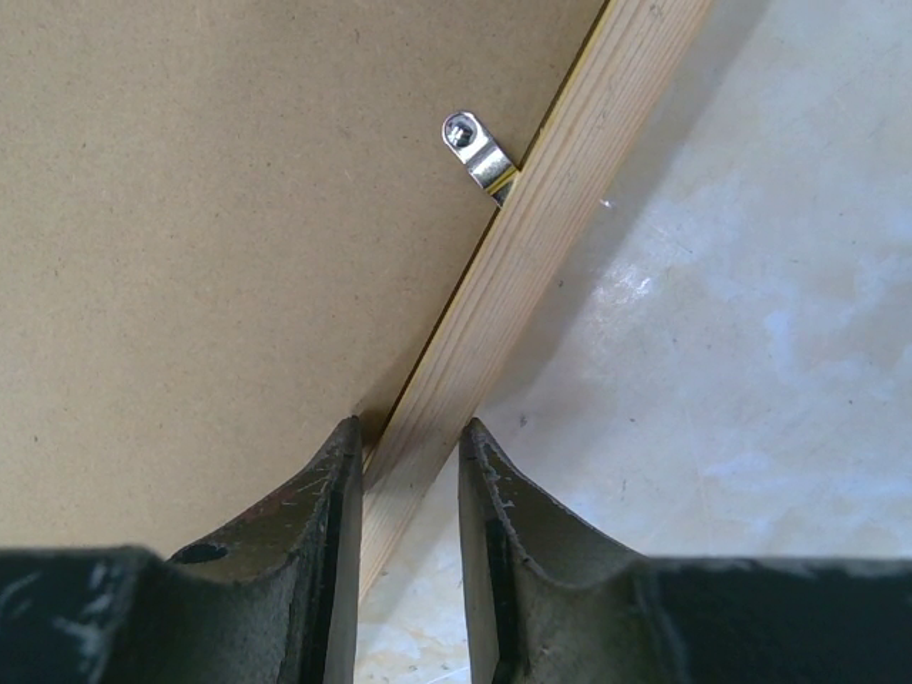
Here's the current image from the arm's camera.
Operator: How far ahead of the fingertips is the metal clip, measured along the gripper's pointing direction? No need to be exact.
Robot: about 30 mm
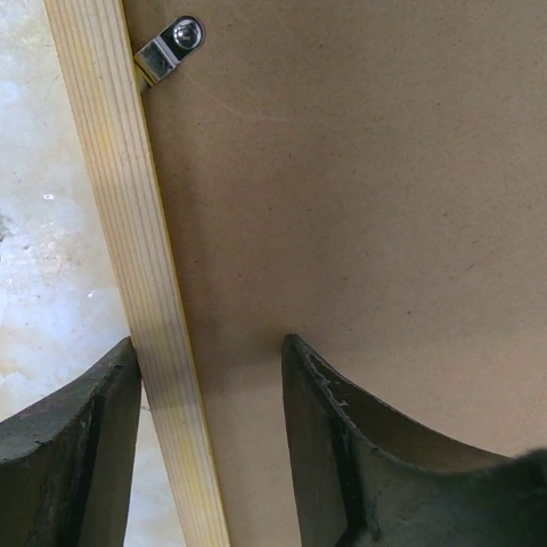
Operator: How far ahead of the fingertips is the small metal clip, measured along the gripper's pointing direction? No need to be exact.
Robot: about 33 mm
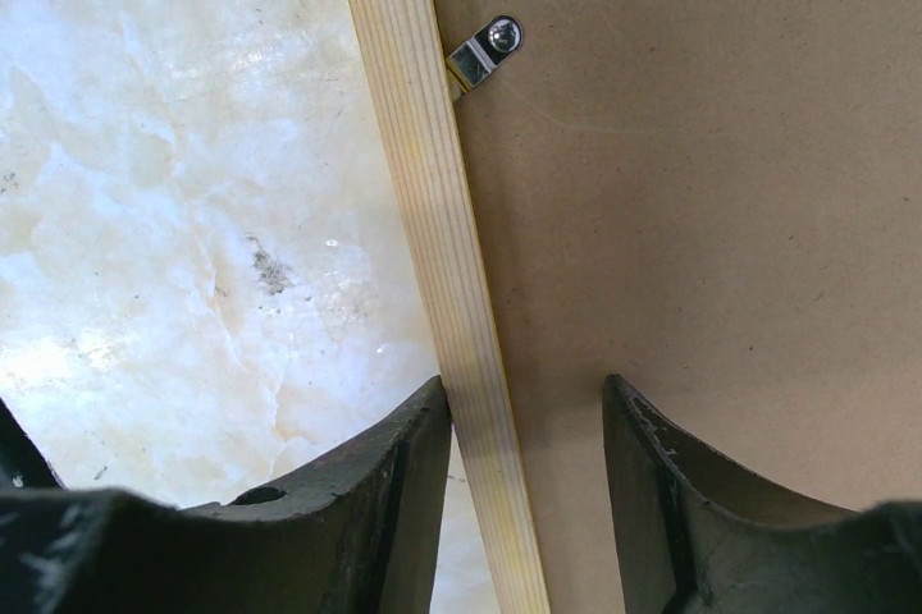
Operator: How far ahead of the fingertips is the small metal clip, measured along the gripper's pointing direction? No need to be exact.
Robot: about 36 mm
